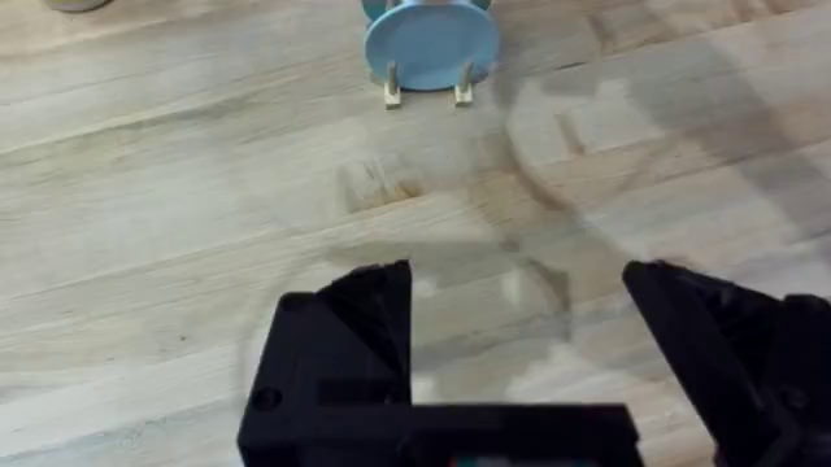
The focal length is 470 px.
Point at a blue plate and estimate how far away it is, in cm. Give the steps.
Pixel: (429, 36)
Opposite edges: (365, 48), (497, 44)
Size in the image = sqrt((497 - 365)^2 + (48 - 44)^2) = 132 px
True size ≈ 11.1 cm
Depth = focal length * true size / size in the image = 470 * 11.1 / 132 = 39.5 cm
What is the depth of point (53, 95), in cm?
45.6
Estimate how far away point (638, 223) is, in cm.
45.7
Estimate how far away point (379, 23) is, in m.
0.368
